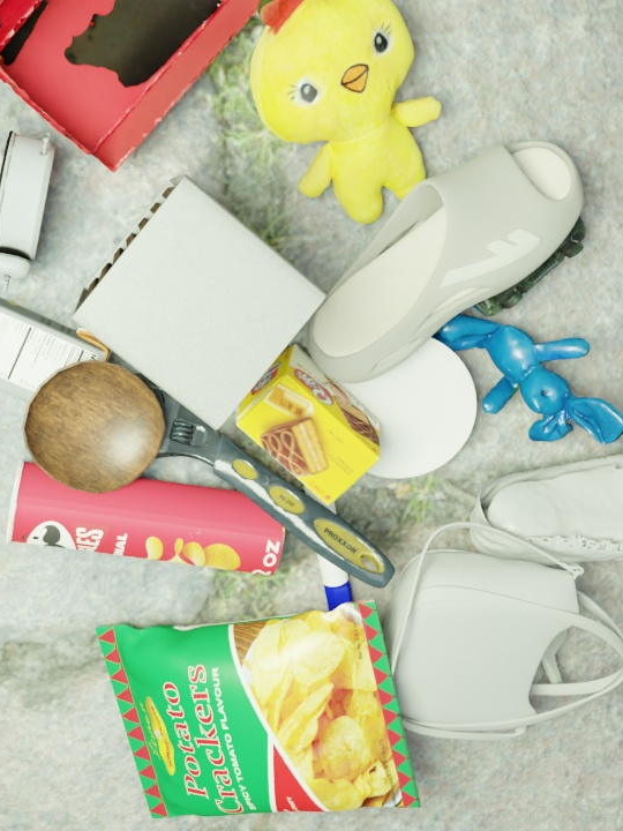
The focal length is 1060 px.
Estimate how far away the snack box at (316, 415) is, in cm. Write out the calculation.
Endpoints: (260, 379), (361, 477)
Real size ≈ 11.6 cm
Size in the image = √((361 - 260)² + (477 - 379)²) = 141 px
Depth = focal length × real size / size in the image = 1060 × 11.6 / 141 = 87.2 cm
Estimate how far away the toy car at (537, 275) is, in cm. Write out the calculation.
Endpoints: (483, 315), (586, 228)
Real size ≈ 11.5 cm
Size in the image = √((586 - 483)² + (315 - 228)²) = 135 px
Depth = focal length × real size / size in the image = 1060 × 11.5 / 135 = 90.3 cm
